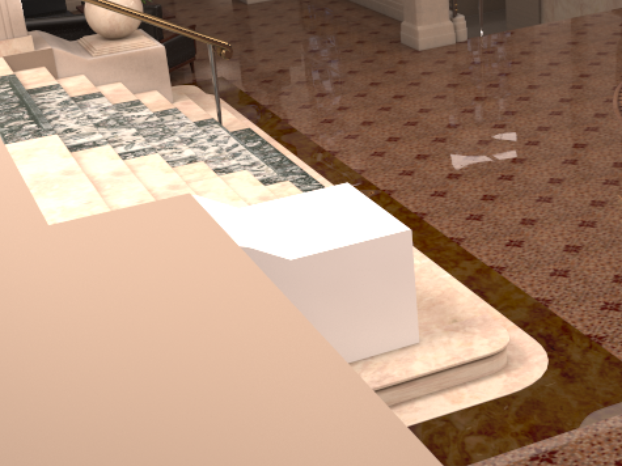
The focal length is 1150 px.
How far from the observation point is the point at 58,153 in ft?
23.3

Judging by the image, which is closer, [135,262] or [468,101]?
[135,262]

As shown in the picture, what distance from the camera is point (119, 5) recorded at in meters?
9.29

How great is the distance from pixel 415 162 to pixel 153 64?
2.56 m

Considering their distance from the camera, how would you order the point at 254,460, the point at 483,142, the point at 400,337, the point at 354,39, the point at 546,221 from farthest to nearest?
1. the point at 354,39
2. the point at 483,142
3. the point at 546,221
4. the point at 400,337
5. the point at 254,460

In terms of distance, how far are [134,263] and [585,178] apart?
4214 mm

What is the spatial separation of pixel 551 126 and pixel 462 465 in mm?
4927

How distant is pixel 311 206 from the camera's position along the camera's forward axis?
6.33 m

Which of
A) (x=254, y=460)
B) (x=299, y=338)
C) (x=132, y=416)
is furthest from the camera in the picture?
(x=299, y=338)

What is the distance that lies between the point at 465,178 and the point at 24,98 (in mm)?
3286

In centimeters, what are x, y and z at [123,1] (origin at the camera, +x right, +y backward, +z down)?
(-160, -1005, -198)

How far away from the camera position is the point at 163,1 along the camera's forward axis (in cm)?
1602

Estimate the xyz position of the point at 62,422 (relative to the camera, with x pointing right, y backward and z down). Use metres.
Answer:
(-0.90, -4.20, 0.69)

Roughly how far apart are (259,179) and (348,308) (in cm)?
254

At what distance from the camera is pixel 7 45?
9.62m

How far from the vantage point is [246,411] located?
414 cm

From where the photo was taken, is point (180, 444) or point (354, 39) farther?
point (354, 39)

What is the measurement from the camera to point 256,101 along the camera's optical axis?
11175mm

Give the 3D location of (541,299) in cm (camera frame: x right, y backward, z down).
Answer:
(137, -680, 39)

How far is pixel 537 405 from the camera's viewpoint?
5.75 metres

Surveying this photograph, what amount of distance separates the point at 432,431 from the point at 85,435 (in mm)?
2084

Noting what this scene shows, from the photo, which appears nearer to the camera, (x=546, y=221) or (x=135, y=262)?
(x=135, y=262)

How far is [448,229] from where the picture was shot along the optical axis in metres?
7.88
